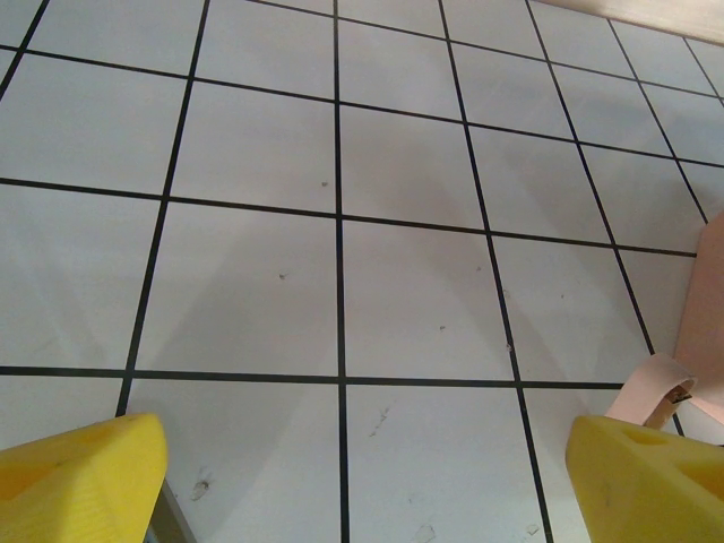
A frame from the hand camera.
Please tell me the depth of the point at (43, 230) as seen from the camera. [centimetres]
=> 22.5
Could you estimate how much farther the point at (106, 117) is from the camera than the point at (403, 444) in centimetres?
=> 4.9
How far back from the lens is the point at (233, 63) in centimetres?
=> 31.3
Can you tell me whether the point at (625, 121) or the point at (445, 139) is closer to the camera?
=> point at (445, 139)
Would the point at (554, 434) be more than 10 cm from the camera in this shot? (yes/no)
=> yes
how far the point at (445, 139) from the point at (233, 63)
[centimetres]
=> 16.0
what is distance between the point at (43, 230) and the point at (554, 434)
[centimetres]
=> 28.7
